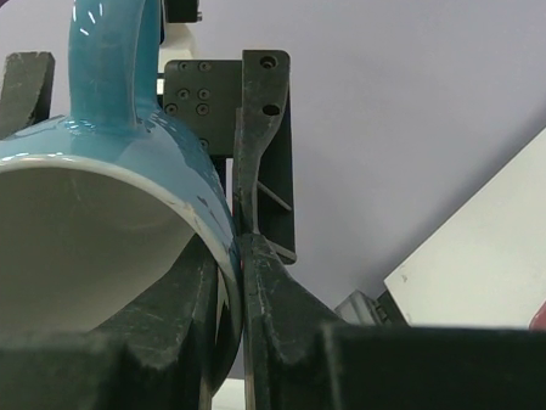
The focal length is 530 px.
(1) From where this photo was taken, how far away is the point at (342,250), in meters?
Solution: Roughly 0.773 meters from the viewpoint.
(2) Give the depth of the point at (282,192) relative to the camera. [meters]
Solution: It's about 0.238 meters away.
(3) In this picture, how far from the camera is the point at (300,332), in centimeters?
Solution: It's about 8.0 centimeters away.
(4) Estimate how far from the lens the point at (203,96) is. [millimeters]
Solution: Roughly 255 millimeters.
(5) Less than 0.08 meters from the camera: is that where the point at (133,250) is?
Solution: Nope
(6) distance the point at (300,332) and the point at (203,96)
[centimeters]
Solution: Straight line: 19.3 centimeters.
